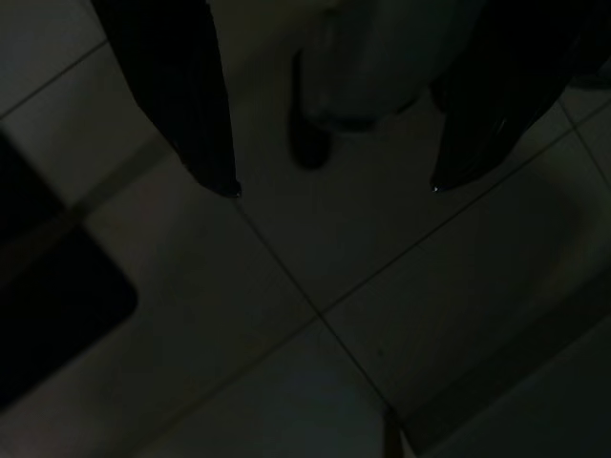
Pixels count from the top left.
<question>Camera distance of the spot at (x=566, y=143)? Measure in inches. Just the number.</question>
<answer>27.1</answer>
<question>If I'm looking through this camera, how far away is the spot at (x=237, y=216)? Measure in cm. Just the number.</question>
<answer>65.7</answer>
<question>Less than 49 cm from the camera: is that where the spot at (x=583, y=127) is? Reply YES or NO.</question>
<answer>NO</answer>
